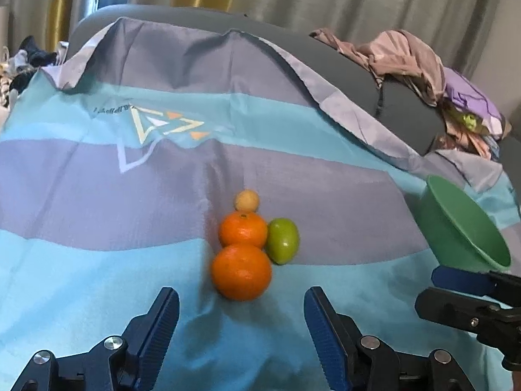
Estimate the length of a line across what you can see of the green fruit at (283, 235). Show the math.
Physical span ~ 4.4 cm
Endpoints: (280, 264), (285, 218)
Span in the image = sqrt((285 - 280)**2 + (264 - 218)**2) = 46 px
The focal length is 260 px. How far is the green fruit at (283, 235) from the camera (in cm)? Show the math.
Distance from the camera = focal length * physical span / span in the image = 260 * 4.4 / 46 = 24.9 cm
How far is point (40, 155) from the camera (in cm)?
25.4
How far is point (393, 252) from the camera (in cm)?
28.0
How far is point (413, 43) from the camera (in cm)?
48.4
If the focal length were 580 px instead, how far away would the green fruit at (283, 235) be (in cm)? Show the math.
Distance from the camera = focal length * physical span / span in the image = 580 * 4.4 / 46 = 55.5 cm
